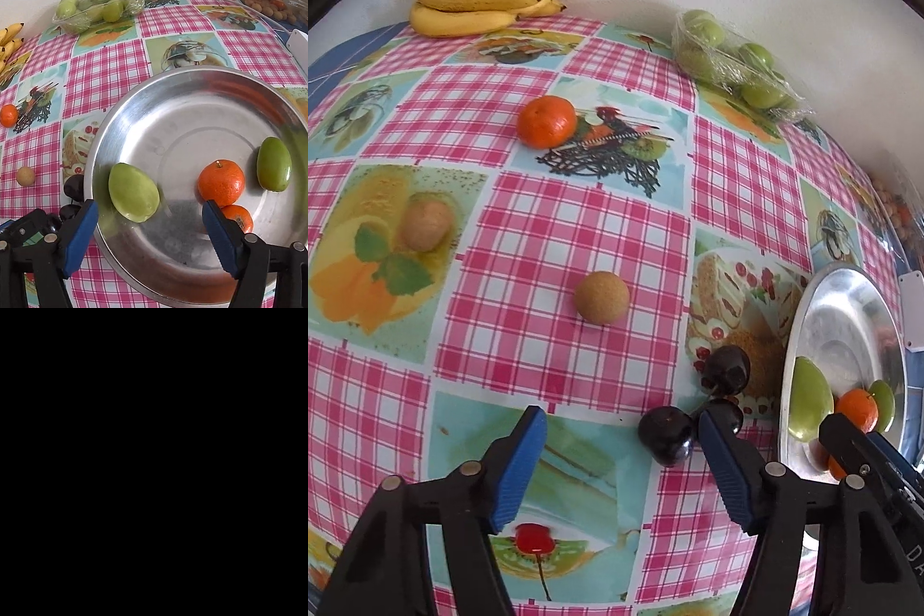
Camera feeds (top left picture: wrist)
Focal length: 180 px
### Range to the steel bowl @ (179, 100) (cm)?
about 19.2 centimetres

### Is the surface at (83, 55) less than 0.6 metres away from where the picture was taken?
yes

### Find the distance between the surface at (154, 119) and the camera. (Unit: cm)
about 19.2 centimetres

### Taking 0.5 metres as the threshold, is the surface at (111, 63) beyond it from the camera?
no

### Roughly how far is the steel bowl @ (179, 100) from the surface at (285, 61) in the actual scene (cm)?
about 21.2 centimetres

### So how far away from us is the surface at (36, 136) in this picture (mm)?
about 211 millimetres

